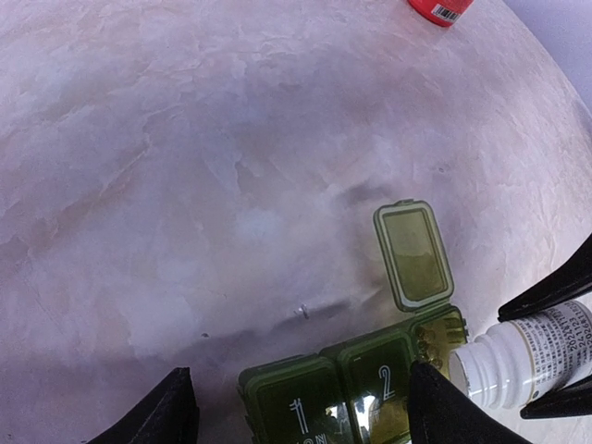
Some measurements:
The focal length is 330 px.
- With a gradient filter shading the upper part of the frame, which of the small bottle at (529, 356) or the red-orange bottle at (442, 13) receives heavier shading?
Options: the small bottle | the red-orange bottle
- the red-orange bottle
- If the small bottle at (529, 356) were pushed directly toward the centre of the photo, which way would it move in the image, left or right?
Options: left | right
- left
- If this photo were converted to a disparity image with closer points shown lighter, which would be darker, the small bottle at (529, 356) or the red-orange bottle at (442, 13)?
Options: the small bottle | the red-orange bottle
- the red-orange bottle
